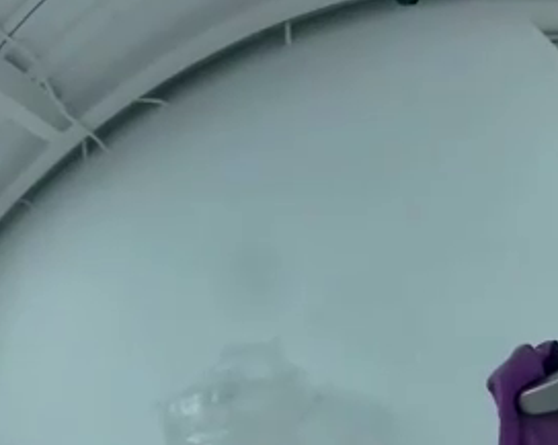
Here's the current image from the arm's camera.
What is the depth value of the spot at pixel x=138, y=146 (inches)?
It's roughly 57.5 in from the lens.
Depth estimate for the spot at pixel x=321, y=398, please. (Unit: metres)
About 0.687 m from the camera.
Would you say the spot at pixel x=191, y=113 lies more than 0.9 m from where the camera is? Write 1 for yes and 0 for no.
1
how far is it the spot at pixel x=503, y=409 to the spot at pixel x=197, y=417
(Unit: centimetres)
Just about 47.2 cm.
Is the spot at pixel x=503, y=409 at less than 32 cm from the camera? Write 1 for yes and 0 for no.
1
